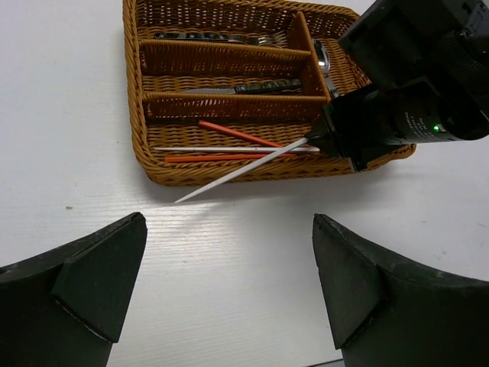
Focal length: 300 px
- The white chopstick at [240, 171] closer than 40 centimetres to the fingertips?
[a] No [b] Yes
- b
